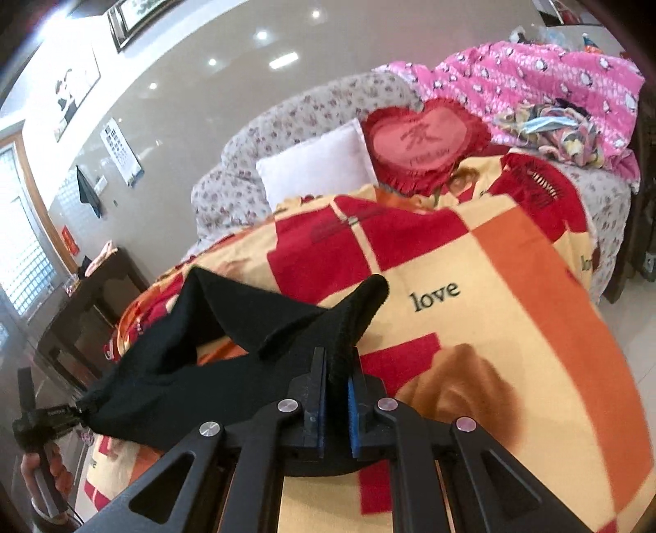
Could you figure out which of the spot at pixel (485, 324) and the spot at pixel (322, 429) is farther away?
the spot at pixel (485, 324)
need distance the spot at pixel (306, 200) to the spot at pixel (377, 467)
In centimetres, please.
~71.5 cm
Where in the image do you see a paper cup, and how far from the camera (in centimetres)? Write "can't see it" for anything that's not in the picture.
can't see it
